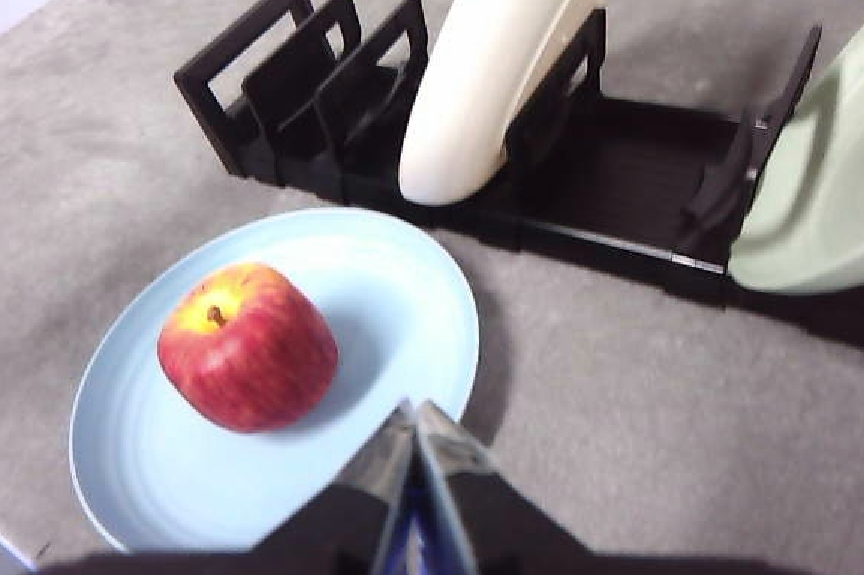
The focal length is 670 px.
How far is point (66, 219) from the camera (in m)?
0.48
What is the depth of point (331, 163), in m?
0.40
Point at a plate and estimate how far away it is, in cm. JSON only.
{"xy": [376, 310], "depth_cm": 34.6}
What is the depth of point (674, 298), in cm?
31.7
